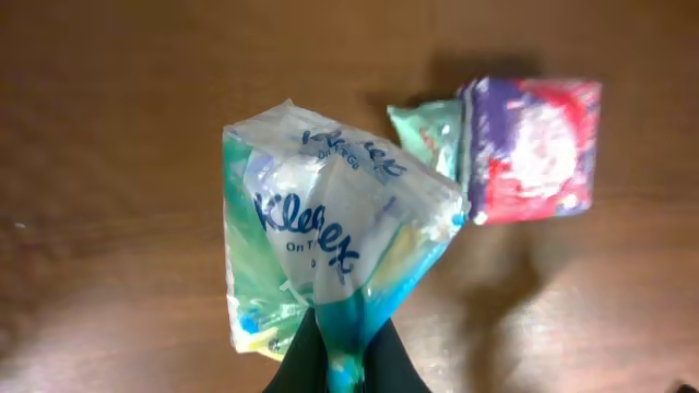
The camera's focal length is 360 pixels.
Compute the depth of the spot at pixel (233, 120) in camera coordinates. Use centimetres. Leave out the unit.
33.1
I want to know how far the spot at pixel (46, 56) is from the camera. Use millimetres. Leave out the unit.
297
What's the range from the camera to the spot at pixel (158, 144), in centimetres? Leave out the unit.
32.3
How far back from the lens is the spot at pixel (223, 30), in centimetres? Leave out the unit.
31.8
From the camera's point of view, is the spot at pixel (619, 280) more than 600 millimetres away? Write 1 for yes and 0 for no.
0
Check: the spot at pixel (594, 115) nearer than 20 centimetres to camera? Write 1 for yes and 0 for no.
0
